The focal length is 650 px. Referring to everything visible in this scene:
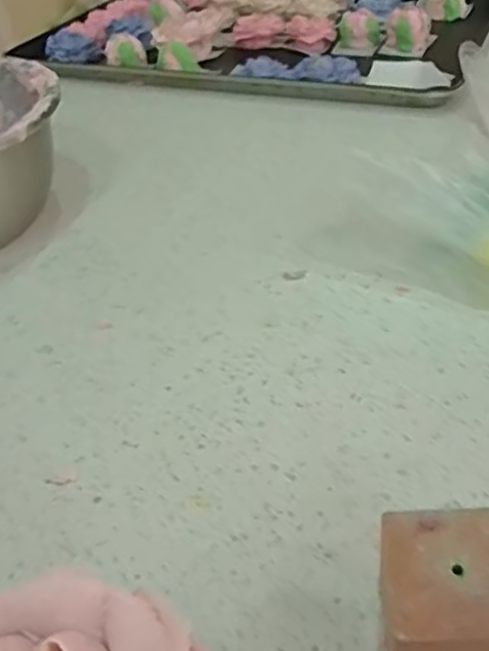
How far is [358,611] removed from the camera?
28.3 cm

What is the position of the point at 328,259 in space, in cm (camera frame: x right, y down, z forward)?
(6.2, -4.9, 47.2)

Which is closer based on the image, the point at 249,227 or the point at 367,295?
the point at 367,295

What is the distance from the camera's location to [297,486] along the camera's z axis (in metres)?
0.33

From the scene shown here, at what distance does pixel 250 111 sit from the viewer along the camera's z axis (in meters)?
0.70

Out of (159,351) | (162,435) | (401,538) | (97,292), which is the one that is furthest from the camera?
(97,292)

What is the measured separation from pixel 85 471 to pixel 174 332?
0.11 meters

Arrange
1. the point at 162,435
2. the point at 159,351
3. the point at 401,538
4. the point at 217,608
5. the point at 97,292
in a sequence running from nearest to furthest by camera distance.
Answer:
the point at 401,538 → the point at 217,608 → the point at 162,435 → the point at 159,351 → the point at 97,292

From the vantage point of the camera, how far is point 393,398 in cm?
36.8

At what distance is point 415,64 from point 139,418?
1.934 feet

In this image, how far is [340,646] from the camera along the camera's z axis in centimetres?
27.3

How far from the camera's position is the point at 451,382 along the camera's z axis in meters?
0.37

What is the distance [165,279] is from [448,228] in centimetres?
20.7

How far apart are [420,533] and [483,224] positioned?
0.24 m

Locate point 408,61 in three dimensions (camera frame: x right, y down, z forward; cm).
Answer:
(20.1, -32.4, 76.5)

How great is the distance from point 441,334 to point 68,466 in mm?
234

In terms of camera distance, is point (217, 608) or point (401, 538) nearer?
point (401, 538)

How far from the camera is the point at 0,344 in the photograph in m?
0.45

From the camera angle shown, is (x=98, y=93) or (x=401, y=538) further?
(x=98, y=93)

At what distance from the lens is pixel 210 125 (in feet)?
2.24

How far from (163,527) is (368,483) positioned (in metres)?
0.10

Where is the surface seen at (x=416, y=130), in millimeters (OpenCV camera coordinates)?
(165, -187, 603)

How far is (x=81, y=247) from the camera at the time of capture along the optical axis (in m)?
0.53
